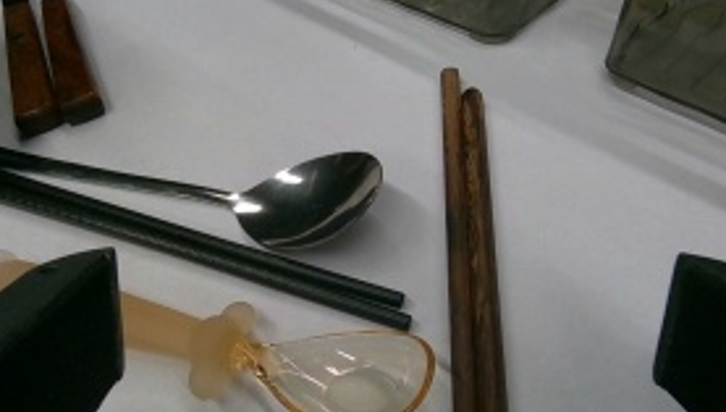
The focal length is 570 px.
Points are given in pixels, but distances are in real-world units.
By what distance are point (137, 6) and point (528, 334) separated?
237mm

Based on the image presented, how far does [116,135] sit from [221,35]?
0.069 metres

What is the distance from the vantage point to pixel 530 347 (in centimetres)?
14.3

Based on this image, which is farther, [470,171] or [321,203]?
[470,171]

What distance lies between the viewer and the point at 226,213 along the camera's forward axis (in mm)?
179

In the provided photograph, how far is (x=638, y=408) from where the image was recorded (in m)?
0.131

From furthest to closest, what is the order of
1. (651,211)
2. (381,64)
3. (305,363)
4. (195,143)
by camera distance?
(381,64) > (195,143) > (651,211) > (305,363)

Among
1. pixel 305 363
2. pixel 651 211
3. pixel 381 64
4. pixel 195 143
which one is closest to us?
pixel 305 363

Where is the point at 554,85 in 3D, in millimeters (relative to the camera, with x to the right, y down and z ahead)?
(68, -43, 209)

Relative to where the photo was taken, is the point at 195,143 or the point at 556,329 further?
the point at 195,143

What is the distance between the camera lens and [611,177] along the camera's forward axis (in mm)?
178

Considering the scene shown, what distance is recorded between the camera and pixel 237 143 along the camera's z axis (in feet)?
0.660

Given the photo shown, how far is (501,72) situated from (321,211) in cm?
10.1

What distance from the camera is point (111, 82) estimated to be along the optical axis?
0.762ft

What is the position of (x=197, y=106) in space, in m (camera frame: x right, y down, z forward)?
(-0.064, -0.038, 0.217)

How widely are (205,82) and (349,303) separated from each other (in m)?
0.121

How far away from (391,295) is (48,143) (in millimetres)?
148

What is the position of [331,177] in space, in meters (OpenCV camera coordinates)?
(-0.009, -0.008, 0.161)

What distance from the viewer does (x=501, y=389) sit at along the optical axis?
0.442ft

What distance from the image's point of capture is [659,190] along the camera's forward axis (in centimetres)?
17.3

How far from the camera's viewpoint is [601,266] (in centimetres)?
15.7

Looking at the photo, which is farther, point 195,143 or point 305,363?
point 195,143

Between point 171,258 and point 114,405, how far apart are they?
0.046 meters
